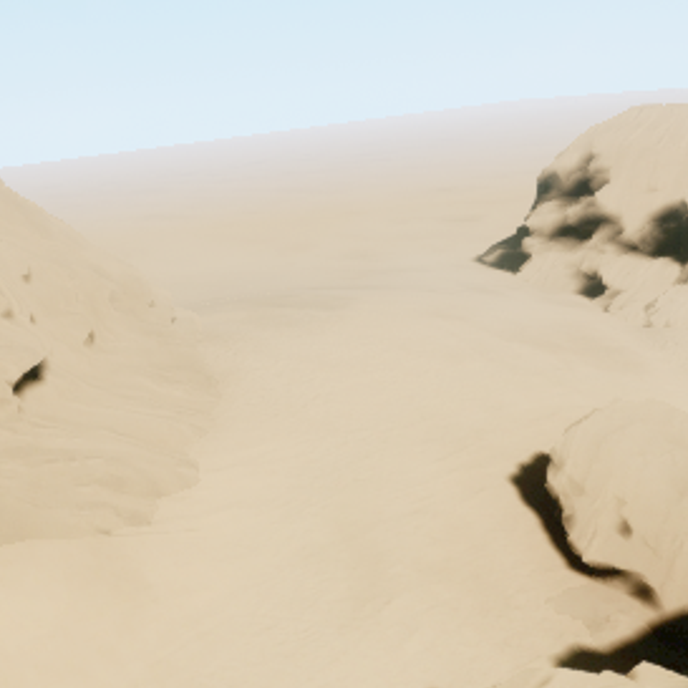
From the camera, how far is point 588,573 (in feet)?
102

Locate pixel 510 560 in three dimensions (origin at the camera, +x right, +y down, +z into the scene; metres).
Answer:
(5.82, 8.04, 30.74)

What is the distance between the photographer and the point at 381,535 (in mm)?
30555

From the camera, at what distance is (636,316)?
68.4 m

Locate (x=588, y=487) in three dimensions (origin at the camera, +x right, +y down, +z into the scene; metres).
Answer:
(8.61, 5.41, 31.58)

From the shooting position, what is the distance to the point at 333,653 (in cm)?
2526

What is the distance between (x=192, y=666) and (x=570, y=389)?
28327 millimetres

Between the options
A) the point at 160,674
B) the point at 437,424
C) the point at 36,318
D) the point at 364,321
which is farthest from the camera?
the point at 364,321

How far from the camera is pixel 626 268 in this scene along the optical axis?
76579 millimetres

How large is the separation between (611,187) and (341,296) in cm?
3499

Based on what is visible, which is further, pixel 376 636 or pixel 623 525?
pixel 623 525

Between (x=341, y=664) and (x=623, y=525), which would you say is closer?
(x=341, y=664)

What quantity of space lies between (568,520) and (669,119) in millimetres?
64274

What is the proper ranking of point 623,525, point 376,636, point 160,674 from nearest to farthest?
1. point 160,674
2. point 376,636
3. point 623,525

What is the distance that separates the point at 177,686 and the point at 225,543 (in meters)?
6.43

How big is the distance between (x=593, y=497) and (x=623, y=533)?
161 centimetres

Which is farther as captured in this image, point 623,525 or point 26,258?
point 26,258

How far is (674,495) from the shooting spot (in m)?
30.1

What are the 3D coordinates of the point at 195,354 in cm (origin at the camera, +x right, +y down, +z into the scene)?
(-765, 58, 4021)

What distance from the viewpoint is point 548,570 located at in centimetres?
3075

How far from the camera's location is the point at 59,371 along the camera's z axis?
3090 cm

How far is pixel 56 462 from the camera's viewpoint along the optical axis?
26920mm

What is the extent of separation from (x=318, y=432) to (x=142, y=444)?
345 inches
